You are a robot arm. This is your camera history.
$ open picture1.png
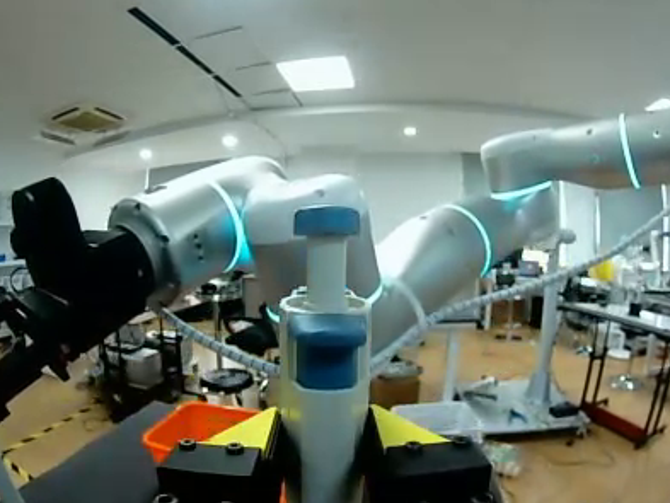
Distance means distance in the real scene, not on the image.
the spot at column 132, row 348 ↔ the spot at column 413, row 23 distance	3.1 m
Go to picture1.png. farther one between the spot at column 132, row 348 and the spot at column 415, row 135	the spot at column 415, row 135
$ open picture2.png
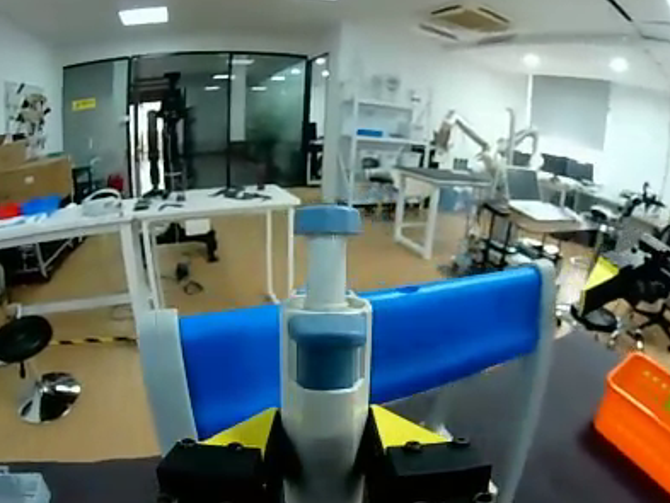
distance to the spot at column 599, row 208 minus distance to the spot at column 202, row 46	-2.6 m
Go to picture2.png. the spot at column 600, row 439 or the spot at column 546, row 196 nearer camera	the spot at column 600, row 439
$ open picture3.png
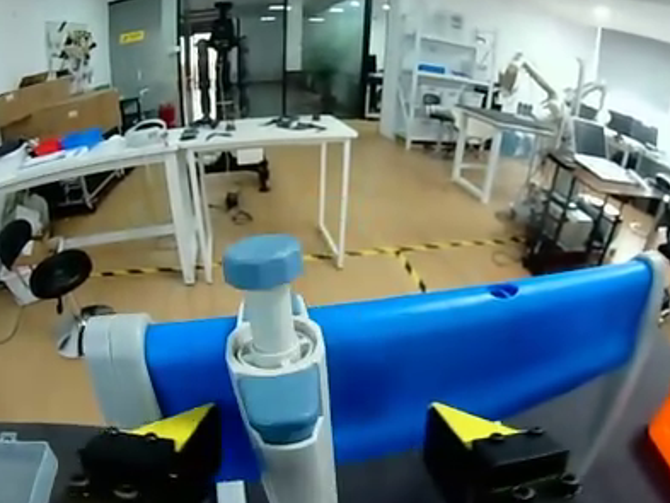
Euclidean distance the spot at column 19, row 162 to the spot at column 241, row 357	2.0 m
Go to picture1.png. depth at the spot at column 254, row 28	2.1 m
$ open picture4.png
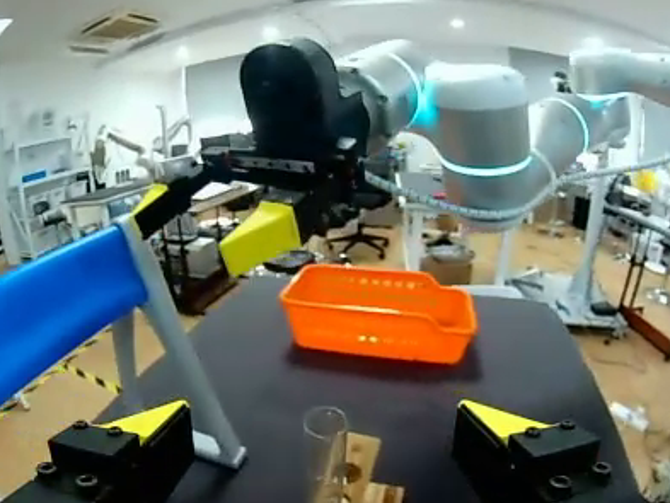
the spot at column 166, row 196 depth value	0.2 m
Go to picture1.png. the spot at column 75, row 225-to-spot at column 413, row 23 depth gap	1.9 m
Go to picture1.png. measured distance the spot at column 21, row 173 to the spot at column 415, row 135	5.3 m
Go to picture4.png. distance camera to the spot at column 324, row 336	0.5 m
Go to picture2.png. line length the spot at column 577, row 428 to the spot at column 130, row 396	1.7 m
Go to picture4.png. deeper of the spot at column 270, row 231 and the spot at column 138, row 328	the spot at column 138, row 328
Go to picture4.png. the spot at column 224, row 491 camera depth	0.3 m
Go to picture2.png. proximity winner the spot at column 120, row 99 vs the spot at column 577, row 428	the spot at column 577, row 428
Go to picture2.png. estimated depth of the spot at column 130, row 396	1.4 m
